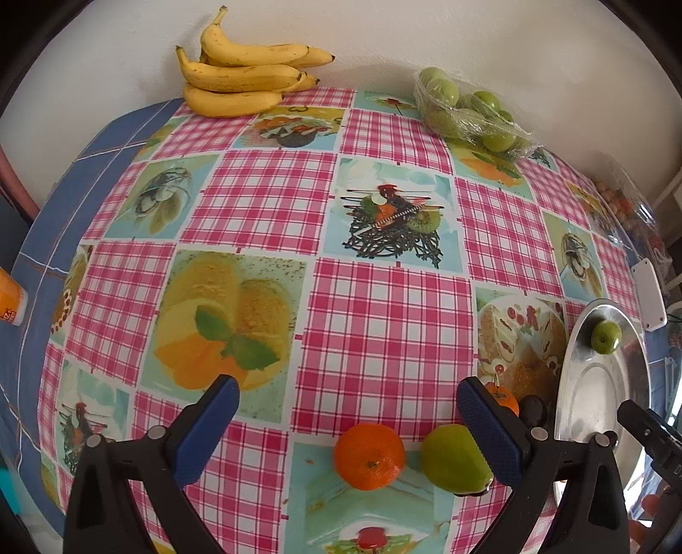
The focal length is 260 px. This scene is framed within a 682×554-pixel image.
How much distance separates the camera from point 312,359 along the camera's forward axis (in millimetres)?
167

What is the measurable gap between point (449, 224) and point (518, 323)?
108mm

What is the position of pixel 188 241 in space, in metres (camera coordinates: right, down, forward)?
(-0.135, -0.051, 0.191)

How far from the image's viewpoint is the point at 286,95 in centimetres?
30.0

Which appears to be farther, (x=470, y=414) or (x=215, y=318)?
(x=215, y=318)

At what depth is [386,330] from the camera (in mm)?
178

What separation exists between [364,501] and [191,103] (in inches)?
19.19

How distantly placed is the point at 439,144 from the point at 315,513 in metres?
0.388

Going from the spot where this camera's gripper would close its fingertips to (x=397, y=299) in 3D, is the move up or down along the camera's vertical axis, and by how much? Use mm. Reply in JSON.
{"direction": "up", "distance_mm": 36}

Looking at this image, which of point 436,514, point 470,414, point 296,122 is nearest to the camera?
point 470,414

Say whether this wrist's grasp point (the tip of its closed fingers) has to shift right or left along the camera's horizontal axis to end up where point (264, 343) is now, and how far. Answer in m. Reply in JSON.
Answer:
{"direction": "left", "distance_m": 0.054}

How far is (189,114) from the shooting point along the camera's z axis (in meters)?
0.280

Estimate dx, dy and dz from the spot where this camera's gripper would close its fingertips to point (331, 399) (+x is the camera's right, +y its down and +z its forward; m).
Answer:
(-0.009, 0.028, 0.027)

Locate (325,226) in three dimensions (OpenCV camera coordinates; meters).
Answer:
(-0.016, -0.060, 0.206)

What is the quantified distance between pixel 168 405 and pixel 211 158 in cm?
24.9

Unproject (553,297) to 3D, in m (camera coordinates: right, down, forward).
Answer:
(0.207, -0.003, 0.201)

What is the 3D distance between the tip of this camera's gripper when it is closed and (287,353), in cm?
5.3

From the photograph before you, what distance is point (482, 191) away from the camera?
0.792 ft

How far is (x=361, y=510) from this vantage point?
0.130m

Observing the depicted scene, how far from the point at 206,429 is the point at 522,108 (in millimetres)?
552

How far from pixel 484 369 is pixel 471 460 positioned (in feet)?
0.272

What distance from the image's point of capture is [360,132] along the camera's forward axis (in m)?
0.261

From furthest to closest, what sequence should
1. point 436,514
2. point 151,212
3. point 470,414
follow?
point 151,212 → point 436,514 → point 470,414

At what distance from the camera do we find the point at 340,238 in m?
0.203

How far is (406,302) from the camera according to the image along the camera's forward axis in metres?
0.187

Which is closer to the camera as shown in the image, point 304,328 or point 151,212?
point 304,328
